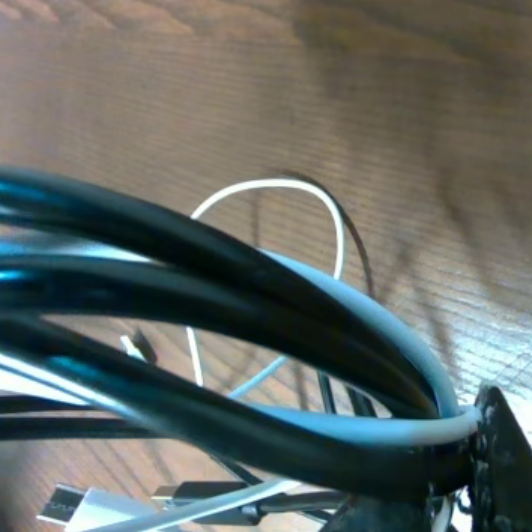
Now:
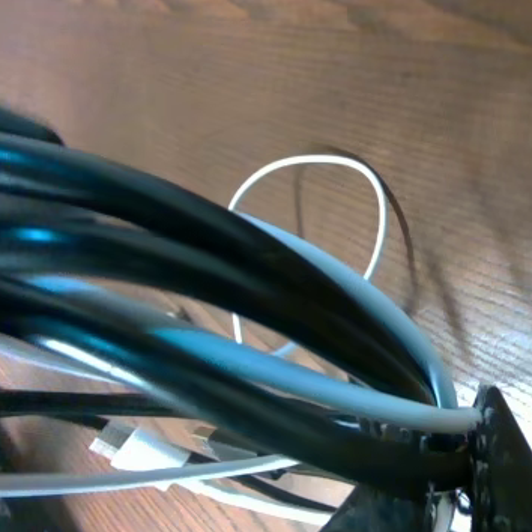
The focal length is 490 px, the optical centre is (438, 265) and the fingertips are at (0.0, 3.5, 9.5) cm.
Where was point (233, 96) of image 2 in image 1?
[182, 114]
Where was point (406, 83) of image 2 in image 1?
[353, 96]
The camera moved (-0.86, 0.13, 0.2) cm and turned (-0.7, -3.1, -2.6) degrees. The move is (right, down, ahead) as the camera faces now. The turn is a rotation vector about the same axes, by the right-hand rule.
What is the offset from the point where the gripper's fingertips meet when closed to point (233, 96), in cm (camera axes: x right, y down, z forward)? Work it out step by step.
Same point in image 1: (182, 114)
Lens distortion: small, but there's too little parallax to triangulate reliably
Depth ≈ 28.2 cm
Right of the camera = (x - centre x) · depth / focal length = (233 - 438) · 28.2 / 490 = -11.8 cm
Down from the camera = (y - centre y) · depth / focal length = (96 - 265) · 28.2 / 490 = -9.7 cm
Offset = (right, down, depth) - fingertips = (-11.8, -9.7, 28.2) - (0.0, 3.5, 9.5) = (-11.8, -13.2, 18.7) cm
Would closing now pinch that exact spot? no
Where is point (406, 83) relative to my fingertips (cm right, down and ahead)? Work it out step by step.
Same point in image 1: (353, 96)
Lens distortion: small
Corrected for the turn = (353, 96) rotated by (0.7, 3.1, 2.6) degrees = (388, 87)
Shift in x = 388 - 406 = -18 px
Pixels from centre = 388 - 438 = -50 px
Depth = (focal length · move right - pixels from centre · move ahead) / shift = (490 · (-0.86) - (-50) · 0.2) / (-18) = (-421.4 - (-10)) / (-18) = -411.4 / (-18) = 22.9 cm
Right of the camera = (x - centre x) · depth / focal length = (406 - 438) · 22.9 / 490 = -1.5 cm
Down from the camera = (y - centre y) · depth / focal length = (83 - 265) · 22.9 / 490 = -8.5 cm
Offset = (right, down, depth) - fingertips = (-1.5, -8.5, 22.9) - (0.0, 3.5, 9.5) = (-1.5, -12.0, 13.4) cm
Would closing now pinch that exact spot? no
